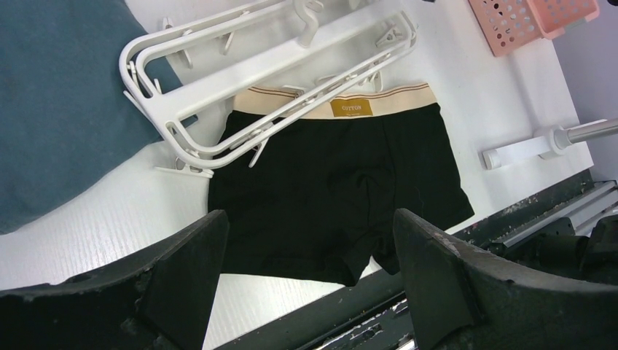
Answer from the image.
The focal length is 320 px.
the gold label sideways correction: 5.6 centimetres right
sideways offset of the waistband from fingertips: 5.8 centimetres left
gap fingertips the underwear: 24.6 centimetres
gap fingertips the blue-grey cloth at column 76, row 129: 22.8 centimetres
